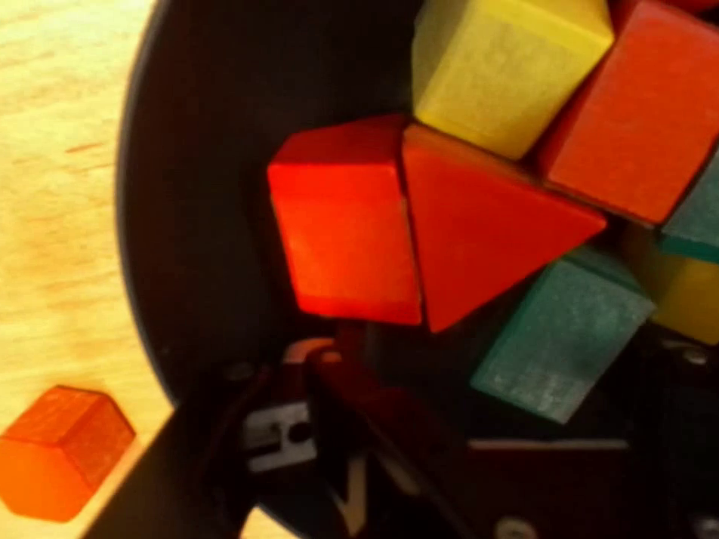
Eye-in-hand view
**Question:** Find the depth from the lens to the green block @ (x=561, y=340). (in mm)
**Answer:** 128 mm

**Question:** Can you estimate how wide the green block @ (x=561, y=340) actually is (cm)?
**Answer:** 2.7 cm

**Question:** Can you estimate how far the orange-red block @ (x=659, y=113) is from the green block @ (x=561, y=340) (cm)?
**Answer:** 5.3 cm

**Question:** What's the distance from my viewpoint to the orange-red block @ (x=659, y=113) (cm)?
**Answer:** 10.1 cm

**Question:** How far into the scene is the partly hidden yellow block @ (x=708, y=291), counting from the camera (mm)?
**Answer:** 124 mm

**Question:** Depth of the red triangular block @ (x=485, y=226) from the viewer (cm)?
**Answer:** 11.0 cm

